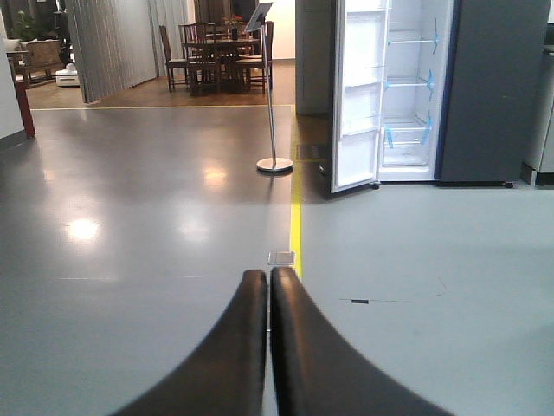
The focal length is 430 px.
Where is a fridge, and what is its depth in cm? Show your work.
Location: (434, 77)
Edge pixels: (331, 96), (531, 96)
Span in pixels = 531 − 331 = 200 px
Real span ≈ 113.8 cm
Distance = focal length × real span ÷ span in pixels = 430 × 113.8 ÷ 200 = 244.7 cm
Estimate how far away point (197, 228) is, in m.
2.222
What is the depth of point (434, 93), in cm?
255.8
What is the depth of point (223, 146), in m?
3.706
